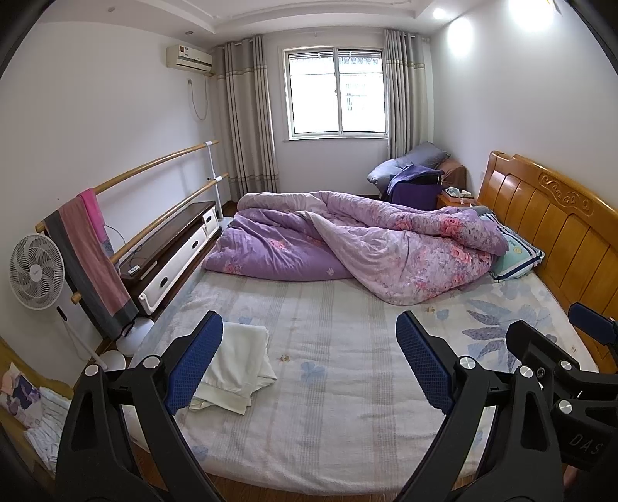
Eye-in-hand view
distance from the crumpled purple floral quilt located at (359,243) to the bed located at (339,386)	0.7 meters
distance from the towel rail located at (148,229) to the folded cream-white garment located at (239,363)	1.4 meters
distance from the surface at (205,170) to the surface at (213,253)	2.0 meters
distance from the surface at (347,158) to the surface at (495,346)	3.0 meters
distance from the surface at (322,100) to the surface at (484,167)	2.3 meters
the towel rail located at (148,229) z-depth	1.5 meters
